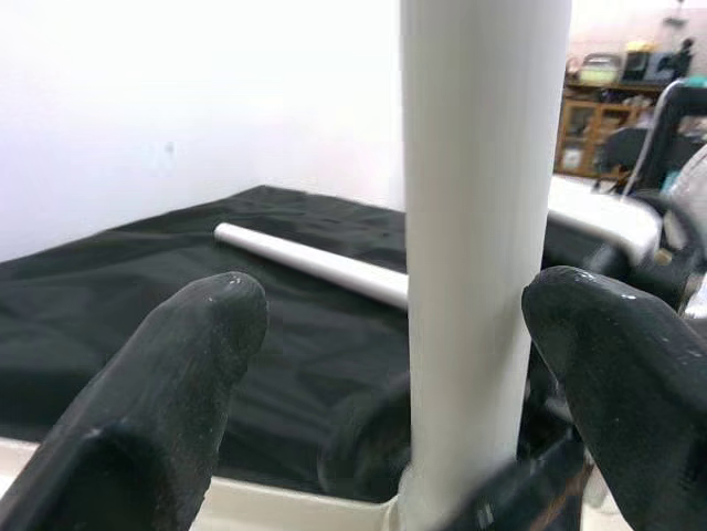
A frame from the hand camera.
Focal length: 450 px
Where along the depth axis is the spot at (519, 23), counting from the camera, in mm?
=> 79 mm
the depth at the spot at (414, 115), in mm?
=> 92 mm
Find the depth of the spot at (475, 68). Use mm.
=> 82 mm
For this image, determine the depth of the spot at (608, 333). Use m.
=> 0.072 m
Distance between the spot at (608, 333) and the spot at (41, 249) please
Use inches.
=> 26.0 in
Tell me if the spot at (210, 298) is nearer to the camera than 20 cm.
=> Yes
